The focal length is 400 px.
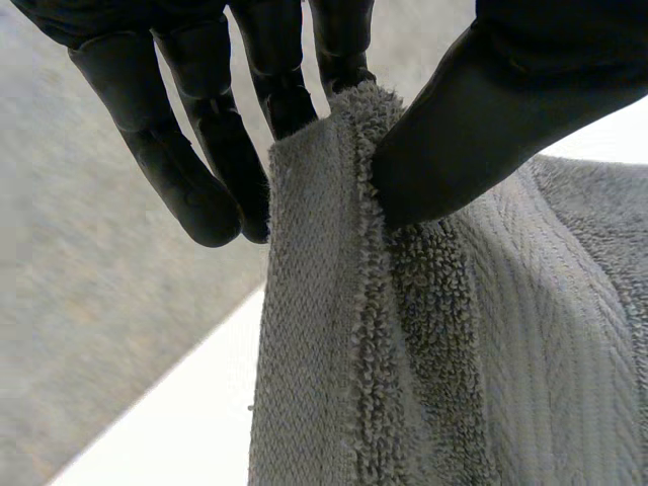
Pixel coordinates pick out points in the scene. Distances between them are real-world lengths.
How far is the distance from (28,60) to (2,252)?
24.0cm

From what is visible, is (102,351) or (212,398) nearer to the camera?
(212,398)

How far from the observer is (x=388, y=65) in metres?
0.753

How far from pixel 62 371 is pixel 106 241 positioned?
0.597ft

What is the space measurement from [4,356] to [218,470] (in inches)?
13.62

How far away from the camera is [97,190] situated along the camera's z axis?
0.533 metres

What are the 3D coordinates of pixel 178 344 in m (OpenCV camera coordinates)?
(-0.221, 0.149, 0.598)

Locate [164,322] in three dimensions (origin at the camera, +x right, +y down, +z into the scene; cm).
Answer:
(-23.8, 11.3, 58.7)

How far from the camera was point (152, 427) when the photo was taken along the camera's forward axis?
0.480 meters

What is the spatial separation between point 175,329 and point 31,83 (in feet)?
1.219

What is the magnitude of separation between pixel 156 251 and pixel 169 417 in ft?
0.754

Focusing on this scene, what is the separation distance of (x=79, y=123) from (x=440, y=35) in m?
0.689

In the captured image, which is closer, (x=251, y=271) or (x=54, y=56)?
(x=54, y=56)

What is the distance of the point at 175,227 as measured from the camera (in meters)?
0.586

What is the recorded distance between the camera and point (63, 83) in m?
0.506

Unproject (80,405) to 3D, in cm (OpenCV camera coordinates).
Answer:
(-33.5, 21.8, 53.9)

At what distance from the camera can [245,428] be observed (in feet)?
1.226

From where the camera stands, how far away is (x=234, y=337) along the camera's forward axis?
552 millimetres

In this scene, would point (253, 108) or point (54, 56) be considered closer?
point (54, 56)

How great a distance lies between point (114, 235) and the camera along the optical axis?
54.7 centimetres

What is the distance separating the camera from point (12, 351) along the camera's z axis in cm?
49.9
